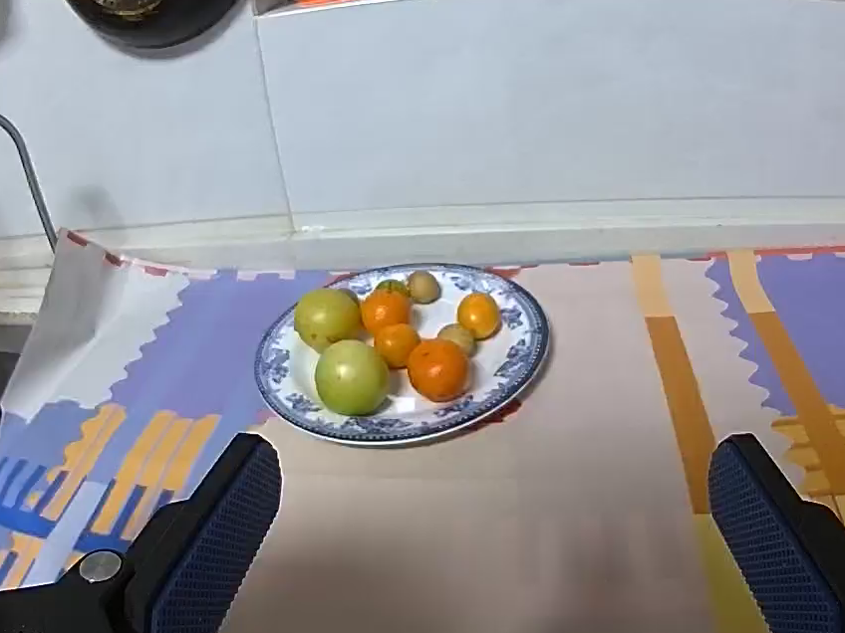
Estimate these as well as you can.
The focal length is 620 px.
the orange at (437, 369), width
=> 4.0 cm.
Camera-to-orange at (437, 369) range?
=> 39.0 cm.
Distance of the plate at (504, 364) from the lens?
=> 42.3 cm.
